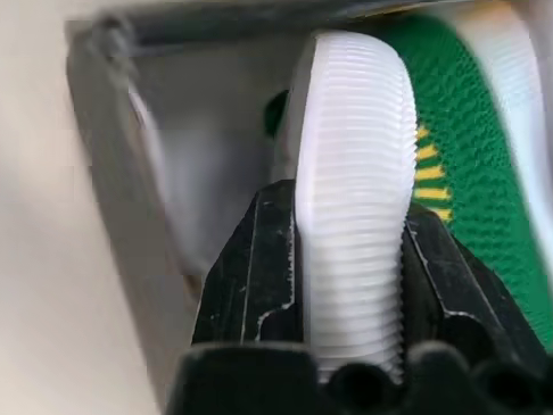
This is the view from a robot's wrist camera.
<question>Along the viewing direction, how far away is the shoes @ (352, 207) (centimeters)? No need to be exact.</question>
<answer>About 7 centimeters.</answer>
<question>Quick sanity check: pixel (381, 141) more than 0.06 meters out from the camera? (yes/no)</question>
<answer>Yes.</answer>
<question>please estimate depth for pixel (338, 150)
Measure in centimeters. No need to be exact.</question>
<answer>About 7 centimeters.</answer>
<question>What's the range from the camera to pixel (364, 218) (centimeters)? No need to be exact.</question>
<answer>About 7 centimeters.</answer>
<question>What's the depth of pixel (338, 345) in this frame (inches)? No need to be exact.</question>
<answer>About 3 inches.</answer>
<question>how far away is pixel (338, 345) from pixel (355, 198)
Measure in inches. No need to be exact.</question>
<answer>About 1 inch.</answer>
